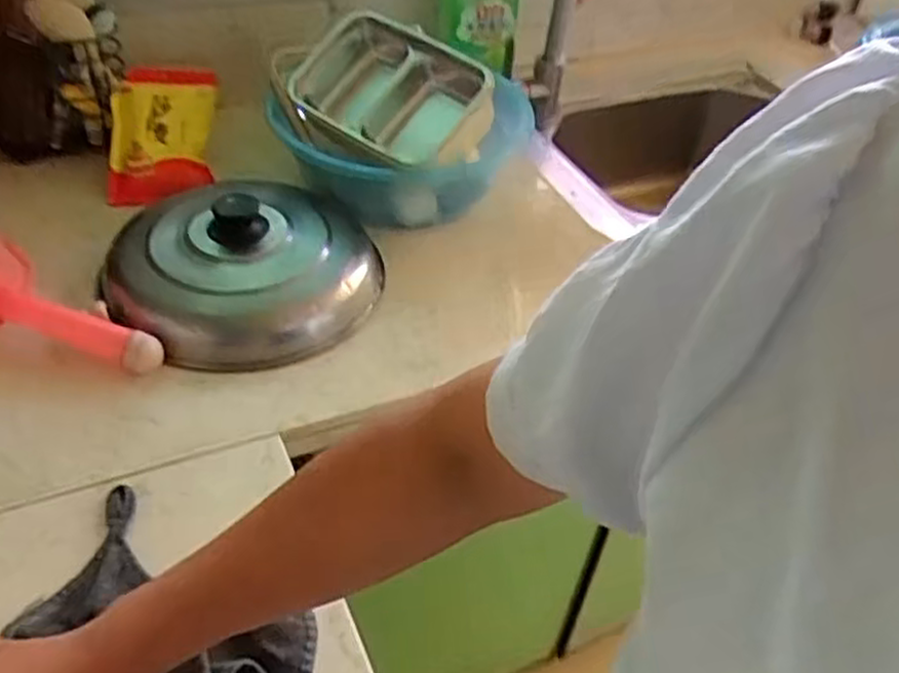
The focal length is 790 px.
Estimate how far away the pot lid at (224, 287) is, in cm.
78.1
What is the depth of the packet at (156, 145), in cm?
94.7
